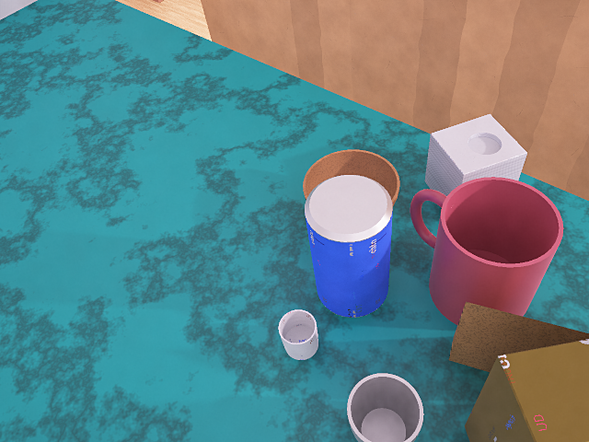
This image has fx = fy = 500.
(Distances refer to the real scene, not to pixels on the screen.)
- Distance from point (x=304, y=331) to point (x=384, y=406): 3.6 in
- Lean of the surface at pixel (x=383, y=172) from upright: 18 deg
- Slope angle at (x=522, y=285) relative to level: 90 deg
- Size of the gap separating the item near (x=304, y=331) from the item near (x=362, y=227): 0.9 in
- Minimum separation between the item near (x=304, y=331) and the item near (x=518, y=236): 4.3 in
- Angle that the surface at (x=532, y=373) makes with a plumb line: 90 deg
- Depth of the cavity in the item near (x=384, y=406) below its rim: 1.9 in
